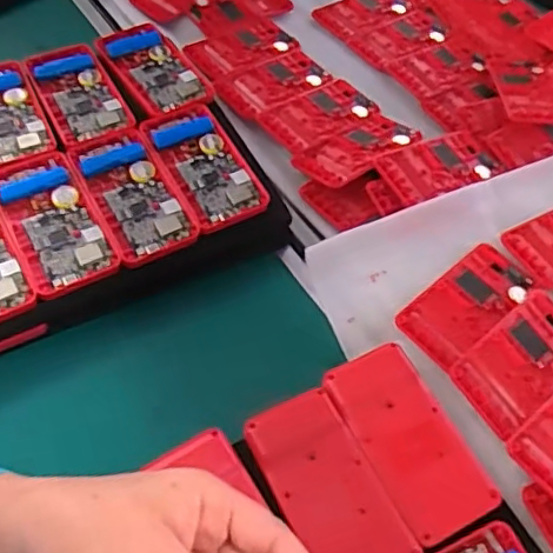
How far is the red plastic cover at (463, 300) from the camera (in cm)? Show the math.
Edge pixels: (416, 345), (509, 260)
True span ≈ 9.7 cm
Span in pixels = √((509 - 416)² + (345 - 260)²) = 126 px
Focal length ≈ 670 px
Distance from the camera = focal length · true span / span in pixels = 670 · 9.7 / 126 = 51.6 cm
